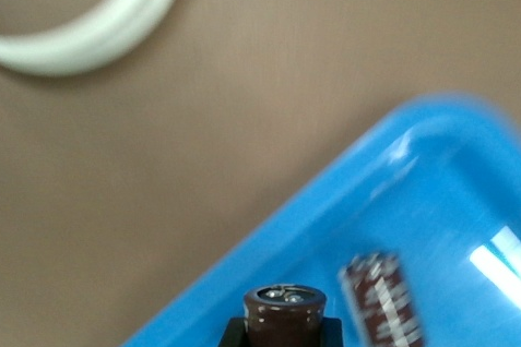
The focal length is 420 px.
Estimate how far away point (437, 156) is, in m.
0.211
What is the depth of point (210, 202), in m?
0.229
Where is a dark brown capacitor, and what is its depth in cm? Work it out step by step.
Location: (376, 290)
Edge pixels: (353, 318), (409, 297)
Span in the image = sqrt((409 - 353)^2 + (318 - 297)^2) = 60 px
Actual span ≈ 2.8 cm
Depth = focal length * actual span / span in the image = 420 * 2.8 / 60 = 19.6 cm
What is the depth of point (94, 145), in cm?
23.5
